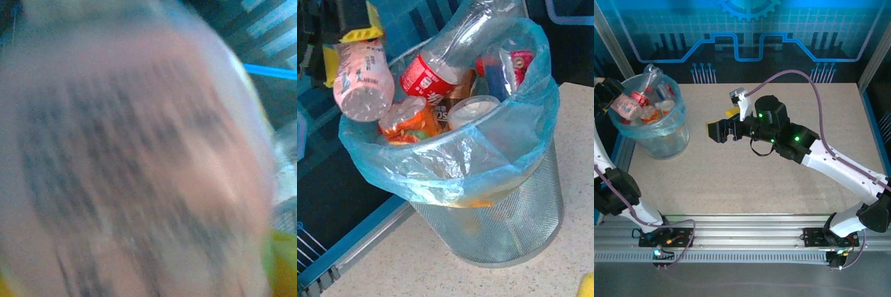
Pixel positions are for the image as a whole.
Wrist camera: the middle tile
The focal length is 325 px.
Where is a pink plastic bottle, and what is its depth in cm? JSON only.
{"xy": [364, 84], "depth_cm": 34.5}
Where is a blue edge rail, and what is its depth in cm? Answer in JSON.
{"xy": [368, 224], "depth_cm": 72.4}
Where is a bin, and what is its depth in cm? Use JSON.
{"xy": [509, 216], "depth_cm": 41.0}
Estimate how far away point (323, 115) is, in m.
0.60
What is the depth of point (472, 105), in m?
0.35
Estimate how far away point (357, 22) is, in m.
0.34
